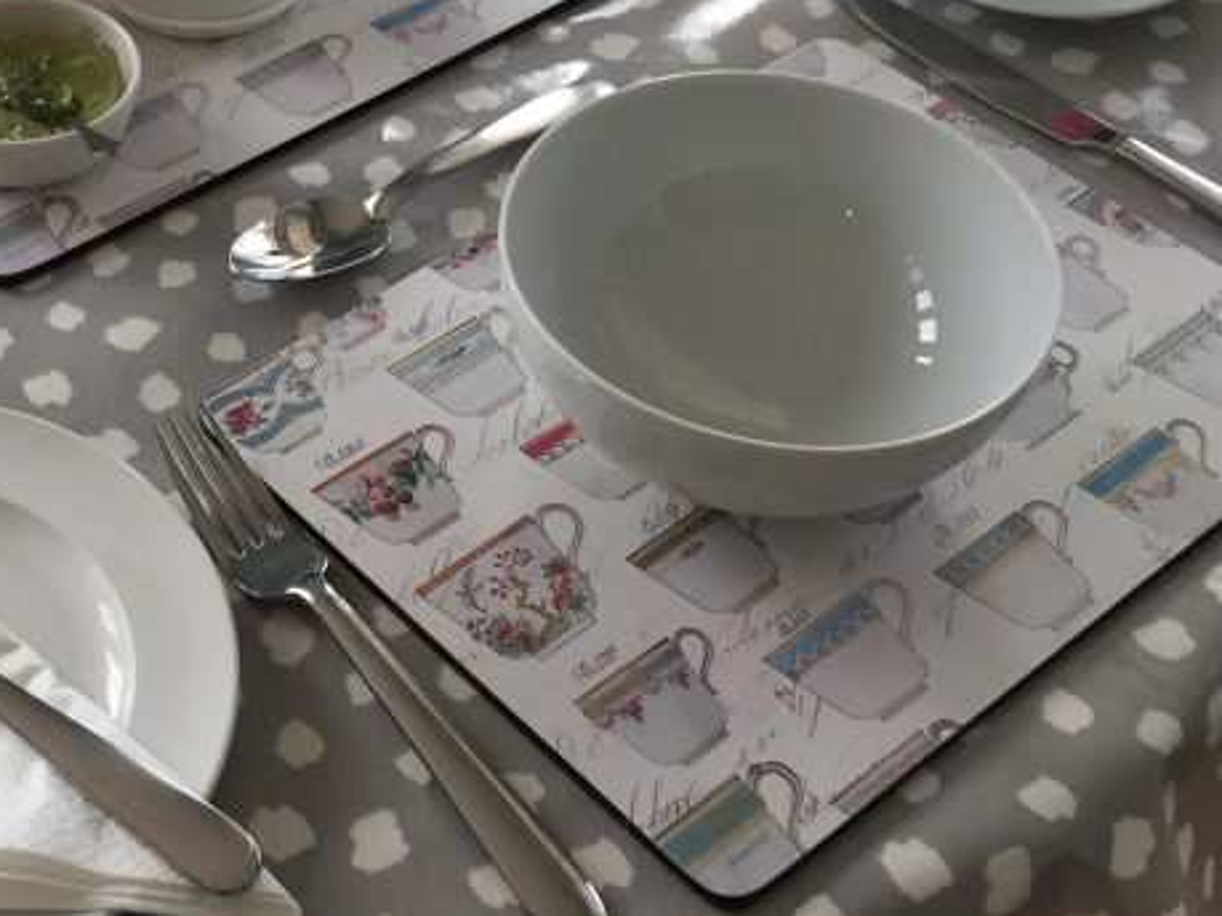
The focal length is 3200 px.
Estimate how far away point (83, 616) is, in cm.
87.1
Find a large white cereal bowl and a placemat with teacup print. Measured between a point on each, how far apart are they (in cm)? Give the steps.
Large white cereal bowl: at (776, 288), depth ≈ 94.5 cm
Placemat with teacup print: at (789, 608), depth ≈ 86.7 cm
Offset in the image plane ≈ 8.6 cm
Depth offset = 94.5 - 86.7 = 7.8 cm
Total distance = √(offset in the image plane² + depth offset²) = √(8.6² + 7.8²) = 11.6 cm
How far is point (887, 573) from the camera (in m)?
0.87
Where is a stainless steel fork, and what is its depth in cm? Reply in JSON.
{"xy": [424, 722], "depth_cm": 84.0}
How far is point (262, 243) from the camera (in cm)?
97.7
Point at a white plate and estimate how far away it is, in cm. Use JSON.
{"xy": [19, 568], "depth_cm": 88.3}
